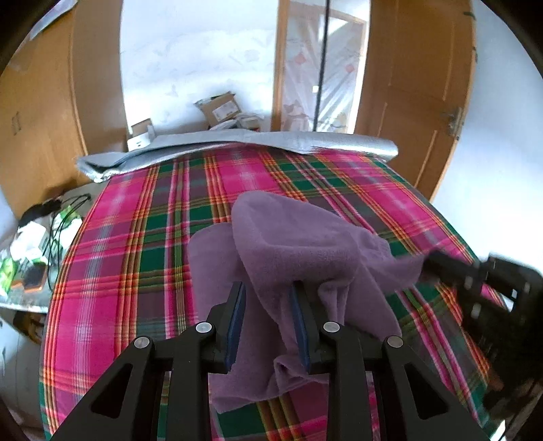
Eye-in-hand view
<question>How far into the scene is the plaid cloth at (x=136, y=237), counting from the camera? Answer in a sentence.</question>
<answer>It's roughly 27.4 cm from the lens.</answer>
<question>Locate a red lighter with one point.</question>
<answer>There isn't a red lighter in this view.</answer>
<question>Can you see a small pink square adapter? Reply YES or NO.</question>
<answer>NO</answer>
